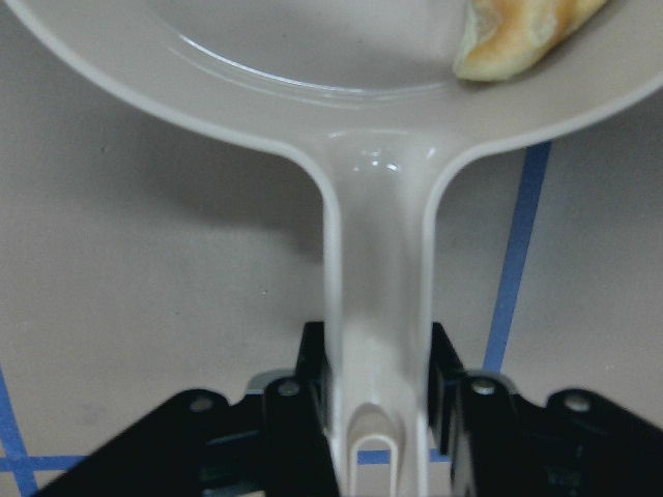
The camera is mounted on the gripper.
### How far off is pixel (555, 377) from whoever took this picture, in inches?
9 inches

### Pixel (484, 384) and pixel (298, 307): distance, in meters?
0.12 meters

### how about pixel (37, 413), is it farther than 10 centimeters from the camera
Yes

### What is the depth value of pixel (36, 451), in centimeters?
22 centimeters

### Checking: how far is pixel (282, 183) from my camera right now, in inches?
8 inches

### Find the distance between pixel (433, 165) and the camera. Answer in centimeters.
15 centimeters

